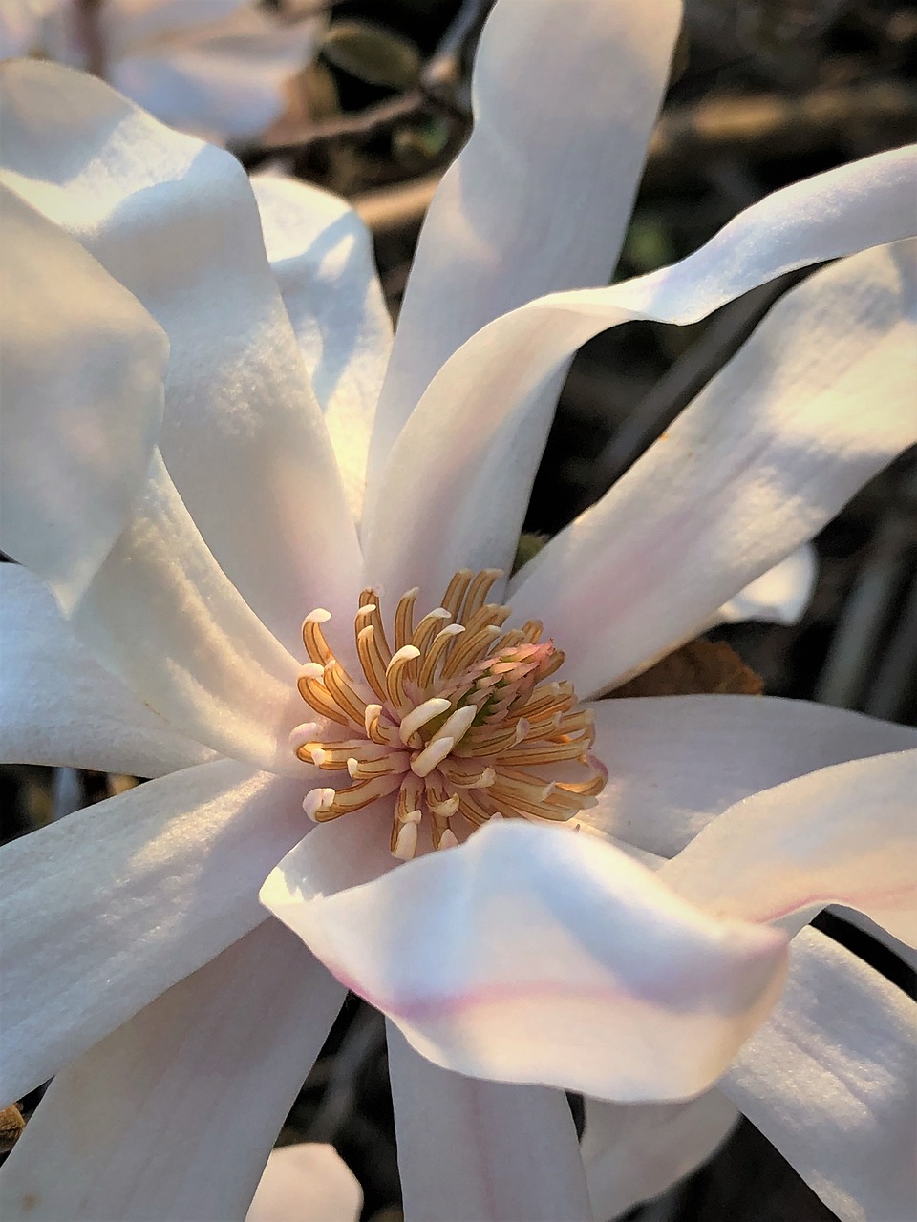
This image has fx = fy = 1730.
I need the width of the pink-tinged petal at pixel (x=544, y=965). Answer in a sentence.
The pink-tinged petal at pixel (x=544, y=965) measures 1.4 centimeters across.
